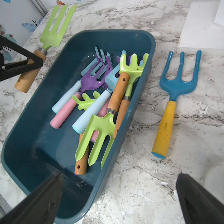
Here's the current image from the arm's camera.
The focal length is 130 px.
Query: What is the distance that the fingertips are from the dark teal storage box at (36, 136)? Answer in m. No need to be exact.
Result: 0.30 metres
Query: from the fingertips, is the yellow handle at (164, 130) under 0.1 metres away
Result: no
